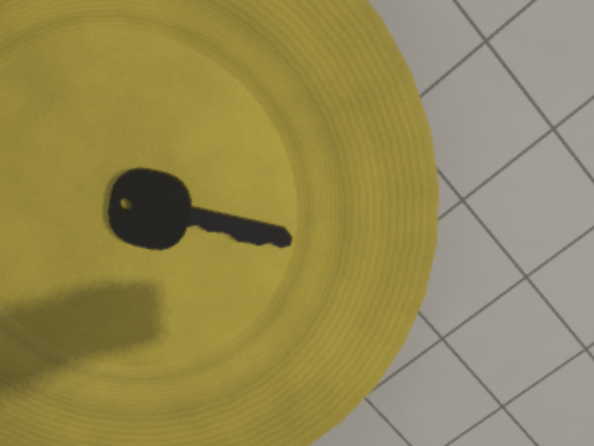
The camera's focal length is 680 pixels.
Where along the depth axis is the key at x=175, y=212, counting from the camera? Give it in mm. 205 mm
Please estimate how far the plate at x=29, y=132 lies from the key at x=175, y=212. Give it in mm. 50 mm
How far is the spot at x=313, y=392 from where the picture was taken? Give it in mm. 214 mm
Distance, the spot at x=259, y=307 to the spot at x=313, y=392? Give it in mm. 32 mm
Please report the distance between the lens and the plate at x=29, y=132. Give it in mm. 202 mm
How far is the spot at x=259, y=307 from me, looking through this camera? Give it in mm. 217 mm
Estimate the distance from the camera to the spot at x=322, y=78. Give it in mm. 189 mm
